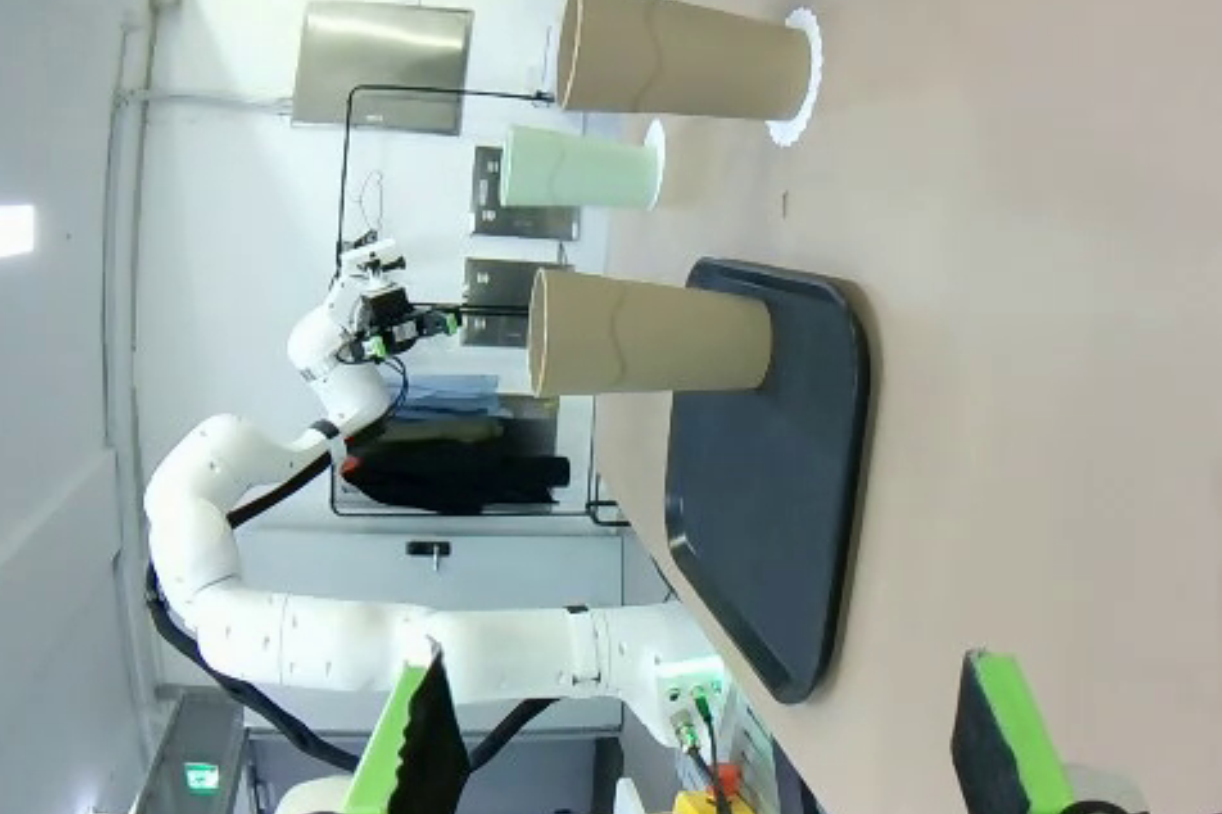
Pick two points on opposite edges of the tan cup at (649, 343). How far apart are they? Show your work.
Actual size ≈ 7.0 cm
Edge pixels: (649, 283), (649, 389)
Apparent size = 389 − 283 = 106 px
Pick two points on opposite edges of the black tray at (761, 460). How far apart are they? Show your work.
Actual size ≈ 26.4 cm
Edge pixels: (742, 653), (786, 270)
Apparent size = √((786 − 742)² + (653 − 270)²) = 386 px
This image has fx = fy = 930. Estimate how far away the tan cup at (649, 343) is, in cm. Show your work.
Distance = focal length × actual size / apparent size = 930 × 7.0 / 106 = 61.4 cm
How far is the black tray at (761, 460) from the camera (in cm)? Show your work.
Distance = focal length × actual size / apparent size = 930 × 26.4 / 386 = 63.6 cm
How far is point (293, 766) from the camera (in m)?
4.56
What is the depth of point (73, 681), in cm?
319.7
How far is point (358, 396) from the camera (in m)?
1.24
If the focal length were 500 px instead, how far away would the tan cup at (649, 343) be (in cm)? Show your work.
Distance = focal length × actual size / apparent size = 500 × 7.0 / 106 = 33.0 cm
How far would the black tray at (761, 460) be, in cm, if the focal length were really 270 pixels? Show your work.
Distance = focal length × actual size / apparent size = 270 × 26.4 / 386 = 18.5 cm
